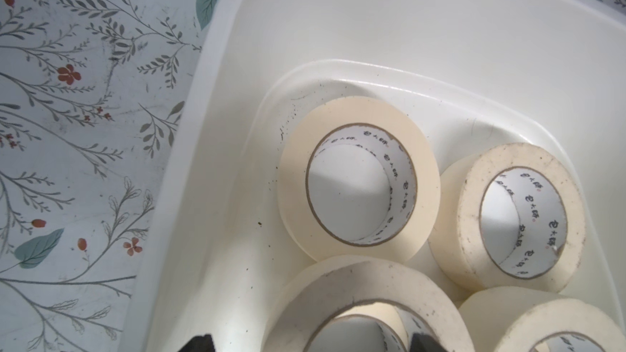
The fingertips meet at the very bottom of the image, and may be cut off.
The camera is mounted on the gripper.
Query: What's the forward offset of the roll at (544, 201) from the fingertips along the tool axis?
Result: Approx. 123 mm
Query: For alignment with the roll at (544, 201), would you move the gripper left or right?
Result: Right
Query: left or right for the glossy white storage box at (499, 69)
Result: Right
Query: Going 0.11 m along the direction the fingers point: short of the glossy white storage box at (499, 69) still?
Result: Yes
